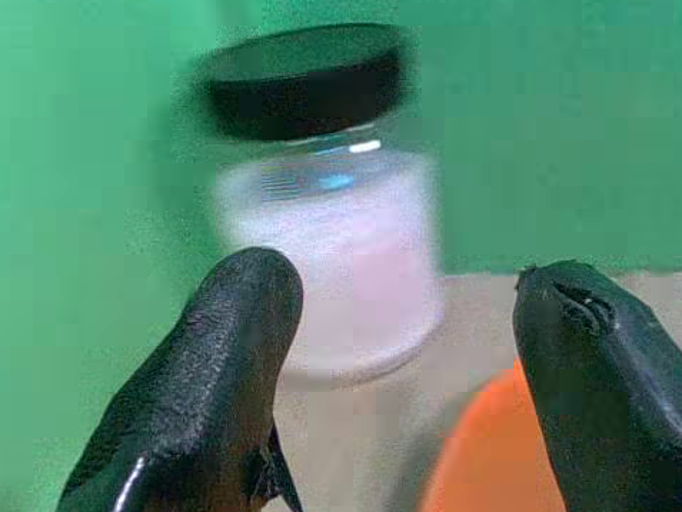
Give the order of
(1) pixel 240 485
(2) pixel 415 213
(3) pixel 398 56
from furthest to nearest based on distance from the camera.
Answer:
(2) pixel 415 213 > (3) pixel 398 56 > (1) pixel 240 485

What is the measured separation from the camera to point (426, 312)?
0.353 meters

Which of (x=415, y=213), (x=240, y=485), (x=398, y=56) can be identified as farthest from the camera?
(x=415, y=213)

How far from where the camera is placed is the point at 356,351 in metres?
0.334

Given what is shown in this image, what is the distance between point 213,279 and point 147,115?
0.849 feet

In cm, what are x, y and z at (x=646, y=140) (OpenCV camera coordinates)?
(17.0, -6.4, 31.6)

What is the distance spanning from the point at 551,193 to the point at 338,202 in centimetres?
14.0

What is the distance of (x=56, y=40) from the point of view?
274 mm

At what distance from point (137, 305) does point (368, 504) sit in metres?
0.157

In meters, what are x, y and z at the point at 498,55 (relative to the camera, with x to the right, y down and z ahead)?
(0.087, -0.110, 0.314)

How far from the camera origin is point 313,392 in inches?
13.49

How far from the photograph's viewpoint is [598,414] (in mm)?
71

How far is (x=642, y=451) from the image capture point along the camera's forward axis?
0.204ft

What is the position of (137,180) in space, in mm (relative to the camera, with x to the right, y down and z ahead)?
(-109, -40, 314)

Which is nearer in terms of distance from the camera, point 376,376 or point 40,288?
point 40,288

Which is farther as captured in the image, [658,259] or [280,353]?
[658,259]

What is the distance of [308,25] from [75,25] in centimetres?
12.6

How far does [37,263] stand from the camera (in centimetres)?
27.3

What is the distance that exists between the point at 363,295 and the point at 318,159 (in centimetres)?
8.2

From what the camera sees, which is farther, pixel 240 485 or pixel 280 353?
pixel 280 353

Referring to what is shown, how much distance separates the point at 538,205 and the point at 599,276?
288 millimetres

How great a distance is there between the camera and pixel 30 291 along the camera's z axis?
272 mm

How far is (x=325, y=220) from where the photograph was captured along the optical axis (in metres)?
0.299
